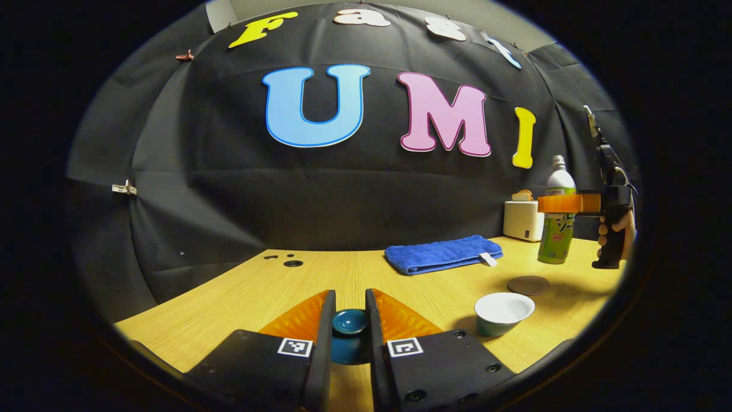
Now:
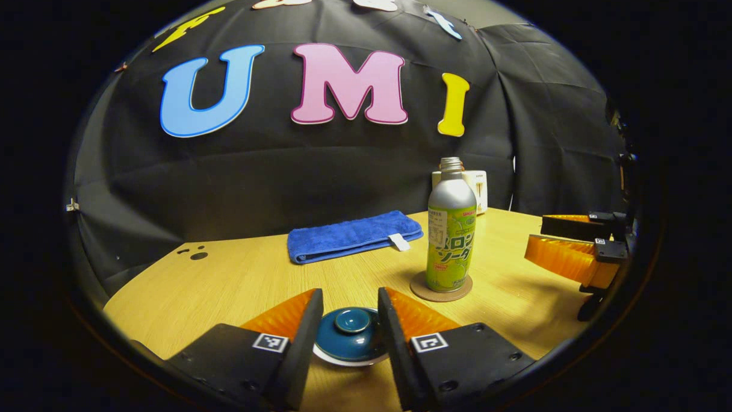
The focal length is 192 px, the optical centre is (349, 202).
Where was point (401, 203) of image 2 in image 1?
[478, 229]
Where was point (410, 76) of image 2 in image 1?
[490, 110]
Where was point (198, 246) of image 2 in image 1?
[287, 254]
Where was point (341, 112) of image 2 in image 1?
[440, 143]
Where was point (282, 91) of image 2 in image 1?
[389, 115]
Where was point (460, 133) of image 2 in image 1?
[529, 165]
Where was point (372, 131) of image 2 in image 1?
[463, 161]
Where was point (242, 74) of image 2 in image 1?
[353, 93]
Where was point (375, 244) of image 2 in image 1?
[469, 261]
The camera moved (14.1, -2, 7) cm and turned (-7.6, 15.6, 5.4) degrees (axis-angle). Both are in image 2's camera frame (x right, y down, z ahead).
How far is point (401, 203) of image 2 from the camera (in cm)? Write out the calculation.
Match in image 1: (478, 229)
Lens distortion: too large to triangulate
Estimated depth ≈ 68.2 cm
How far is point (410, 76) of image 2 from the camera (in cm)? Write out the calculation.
Match in image 1: (490, 110)
Lens distortion: too large to triangulate
Estimated depth ≈ 50.3 cm
